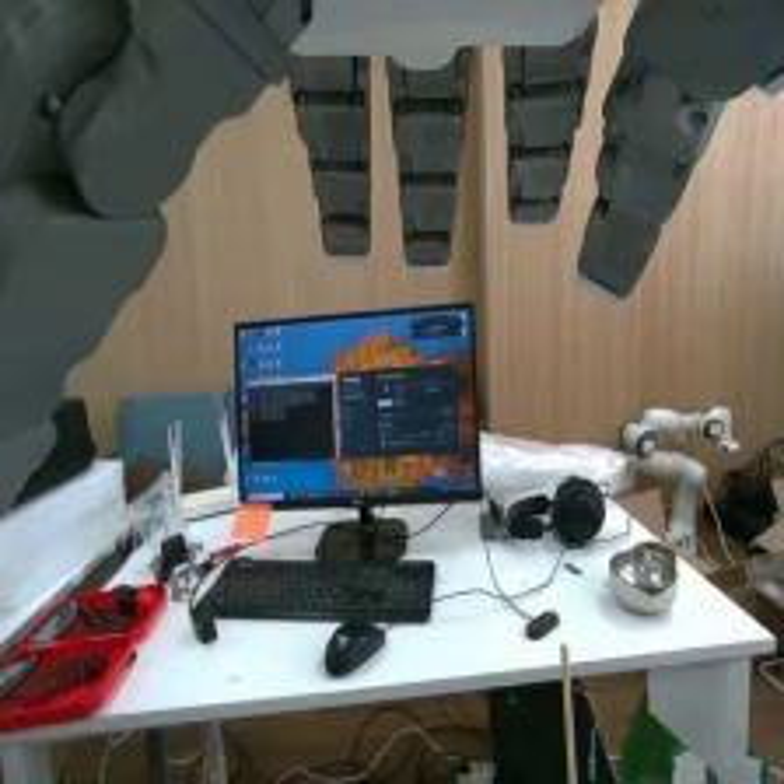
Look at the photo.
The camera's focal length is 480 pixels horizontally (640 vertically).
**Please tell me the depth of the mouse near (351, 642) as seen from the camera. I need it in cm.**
73.8

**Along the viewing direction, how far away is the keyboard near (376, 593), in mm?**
887

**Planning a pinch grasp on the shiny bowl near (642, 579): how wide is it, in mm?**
111

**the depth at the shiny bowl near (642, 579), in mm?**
806

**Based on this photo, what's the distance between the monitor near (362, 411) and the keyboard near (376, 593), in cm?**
30.3

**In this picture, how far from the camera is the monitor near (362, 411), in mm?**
1057

